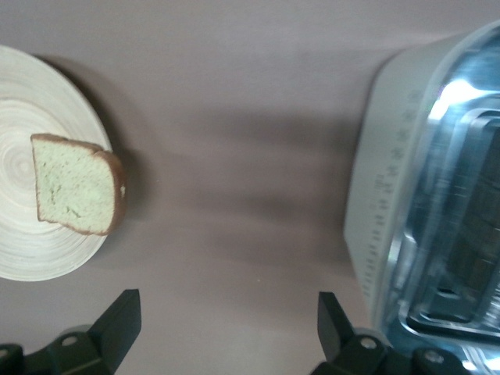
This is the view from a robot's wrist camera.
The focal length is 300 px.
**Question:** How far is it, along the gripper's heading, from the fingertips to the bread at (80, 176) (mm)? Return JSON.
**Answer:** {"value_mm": 212}

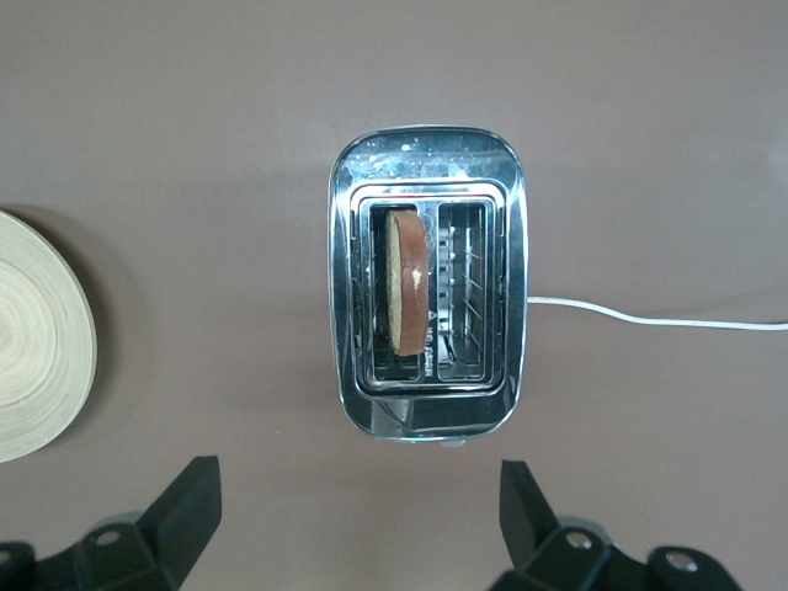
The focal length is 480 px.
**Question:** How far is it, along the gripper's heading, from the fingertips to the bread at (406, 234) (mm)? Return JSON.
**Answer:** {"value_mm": 166}

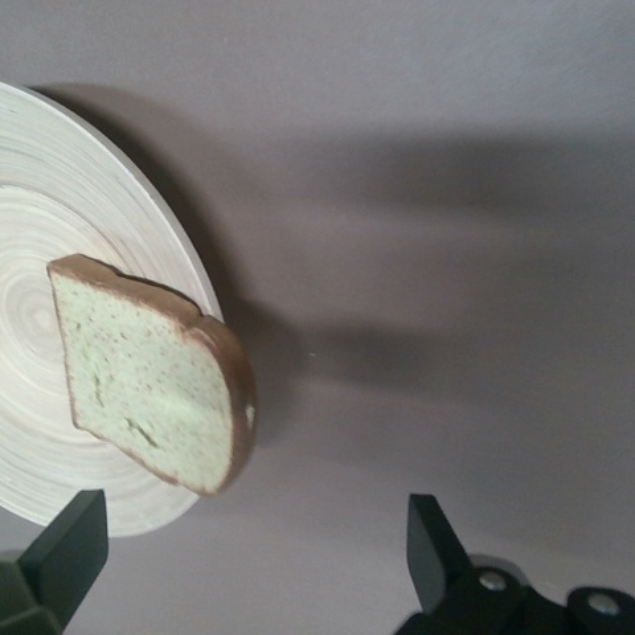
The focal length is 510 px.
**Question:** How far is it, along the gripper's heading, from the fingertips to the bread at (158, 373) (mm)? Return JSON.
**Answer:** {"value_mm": 109}

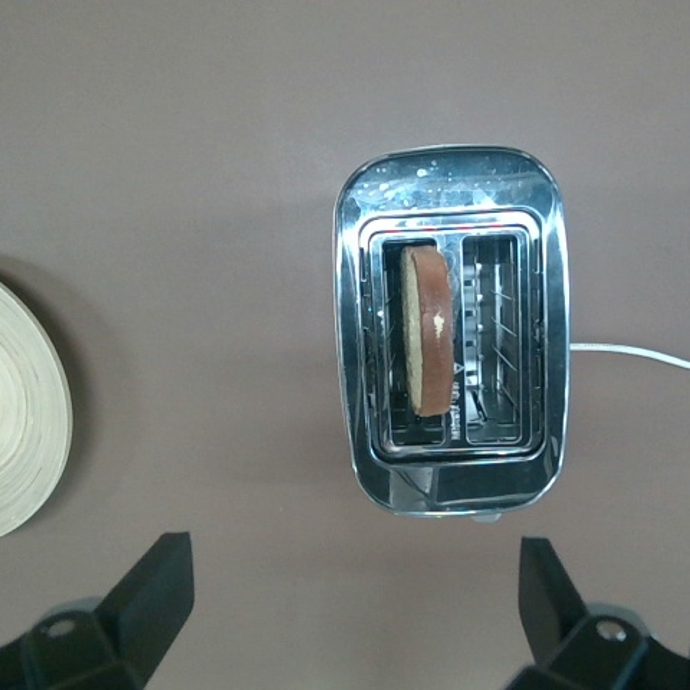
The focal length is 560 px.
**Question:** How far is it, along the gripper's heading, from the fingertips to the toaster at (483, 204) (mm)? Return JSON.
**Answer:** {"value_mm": 206}

